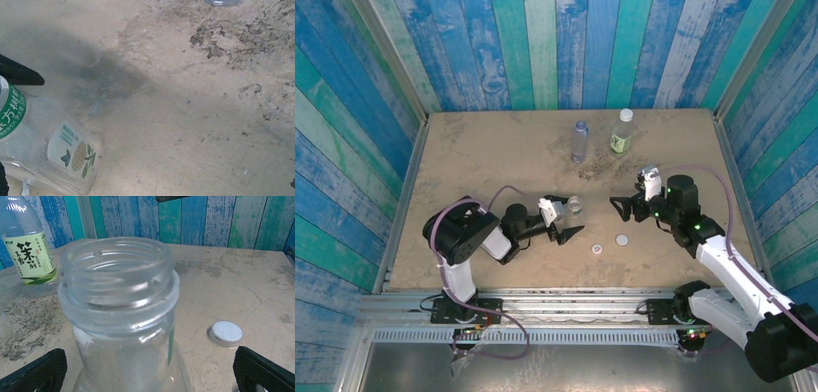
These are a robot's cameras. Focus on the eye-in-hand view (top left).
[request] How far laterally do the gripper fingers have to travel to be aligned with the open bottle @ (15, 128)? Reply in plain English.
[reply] Best guess: 87 millimetres to the left.
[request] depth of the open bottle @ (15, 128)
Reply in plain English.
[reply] It's about 193 millimetres away.
